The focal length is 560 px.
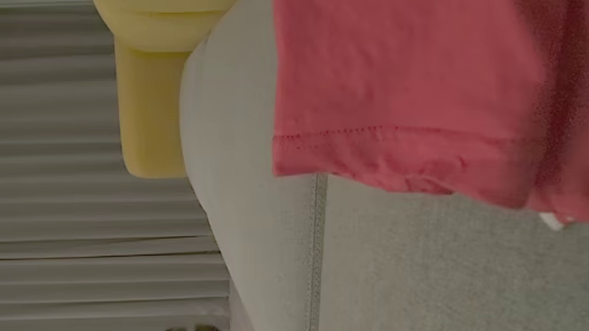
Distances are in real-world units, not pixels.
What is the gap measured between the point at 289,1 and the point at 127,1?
1219 millimetres

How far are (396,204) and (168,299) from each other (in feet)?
11.855

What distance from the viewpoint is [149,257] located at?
3.614 meters

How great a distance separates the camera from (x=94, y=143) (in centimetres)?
346.0

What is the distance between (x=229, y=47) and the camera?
1.024 m

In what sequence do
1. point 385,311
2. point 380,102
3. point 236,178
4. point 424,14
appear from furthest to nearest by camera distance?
1. point 236,178
2. point 385,311
3. point 380,102
4. point 424,14

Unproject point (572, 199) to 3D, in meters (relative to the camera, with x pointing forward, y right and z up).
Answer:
(0.144, 0.063, -0.009)

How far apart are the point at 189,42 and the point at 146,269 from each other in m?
1.949

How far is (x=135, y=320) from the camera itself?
11.950ft

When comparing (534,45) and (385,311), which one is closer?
(534,45)

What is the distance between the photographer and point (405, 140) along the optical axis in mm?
197

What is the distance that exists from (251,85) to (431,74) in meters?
0.628

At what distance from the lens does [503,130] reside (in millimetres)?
147

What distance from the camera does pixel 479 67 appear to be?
0.157 m

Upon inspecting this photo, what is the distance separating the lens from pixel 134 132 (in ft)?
8.890

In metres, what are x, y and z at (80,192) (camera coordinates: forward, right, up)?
(3.474, -1.342, -0.142)

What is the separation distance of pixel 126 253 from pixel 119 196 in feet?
1.249

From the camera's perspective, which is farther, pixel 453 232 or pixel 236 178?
pixel 236 178

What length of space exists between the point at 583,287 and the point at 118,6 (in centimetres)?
142.8

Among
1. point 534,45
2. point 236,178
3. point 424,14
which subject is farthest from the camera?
point 236,178

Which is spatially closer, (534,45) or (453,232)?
(534,45)

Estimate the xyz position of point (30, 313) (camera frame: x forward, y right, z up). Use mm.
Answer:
(3484, -1765, -956)

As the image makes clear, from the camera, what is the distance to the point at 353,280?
0.320 m
